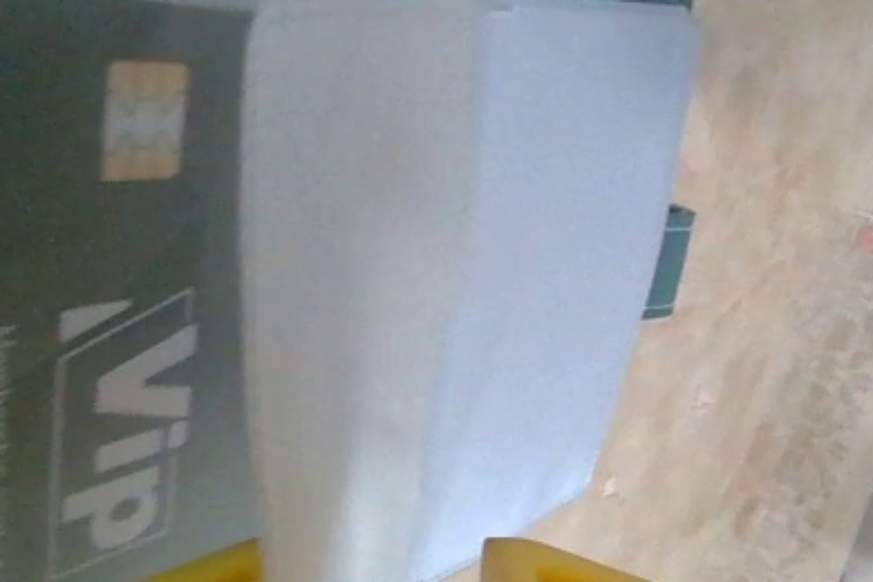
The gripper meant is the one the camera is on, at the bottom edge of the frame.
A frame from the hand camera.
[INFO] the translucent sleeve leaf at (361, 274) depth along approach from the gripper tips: 2.7 centimetres
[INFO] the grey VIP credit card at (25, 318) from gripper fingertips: 4.7 centimetres
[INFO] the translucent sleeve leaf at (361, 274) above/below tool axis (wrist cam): up 2.3 centimetres
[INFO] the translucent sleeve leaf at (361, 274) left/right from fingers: left 0.5 centimetres
